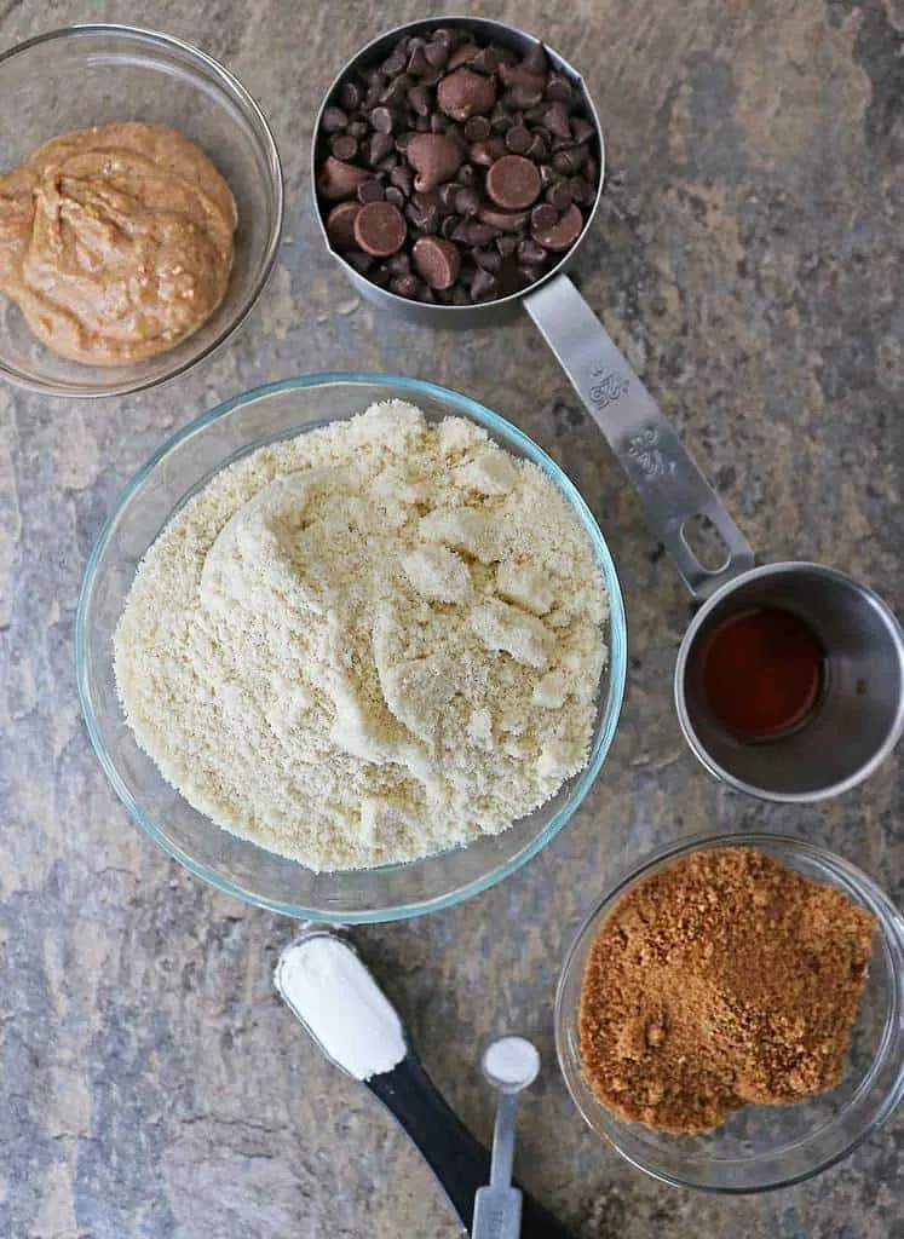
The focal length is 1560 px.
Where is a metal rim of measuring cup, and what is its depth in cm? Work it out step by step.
Location: (482, 306)
Edges: (437, 323), (471, 16)
Size in the image = √((471 − 437)² + (323 − 16)²) = 309 px
Physical size ≈ 9.4 cm
Depth = focal length × physical size ÷ size in the image = 1560 × 9.4 ÷ 309 = 47.5 cm
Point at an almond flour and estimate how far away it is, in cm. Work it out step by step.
Location: (367, 643)
Edges: (126, 707), (602, 580)
Size in the image = √((602 − 126)² + (707 − 580)²) = 493 px
Physical size ≈ 13.7 cm
Depth = focal length × physical size ÷ size in the image = 1560 × 13.7 ÷ 493 = 43.4 cm
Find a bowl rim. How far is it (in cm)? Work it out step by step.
Location: (599, 727)
Edges: (86, 571), (617, 709)
Size in the image = √((617 − 86)² + (709 − 571)²) = 549 px
Physical size ≈ 16.4 cm
Depth = focal length × physical size ÷ size in the image = 1560 × 16.4 ÷ 549 = 46.6 cm
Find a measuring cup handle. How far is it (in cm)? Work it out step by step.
Location: (637, 433)
Edges: (545, 286), (725, 580)
Size in the image = √((725 − 545)² + (580 − 286)²) = 345 px
Physical size ≈ 10.5 cm
Depth = focal length × physical size ÷ size in the image = 1560 × 10.5 ÷ 345 = 47.5 cm
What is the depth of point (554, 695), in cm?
43.6
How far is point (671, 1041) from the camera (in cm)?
47.2
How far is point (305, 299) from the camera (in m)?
0.502
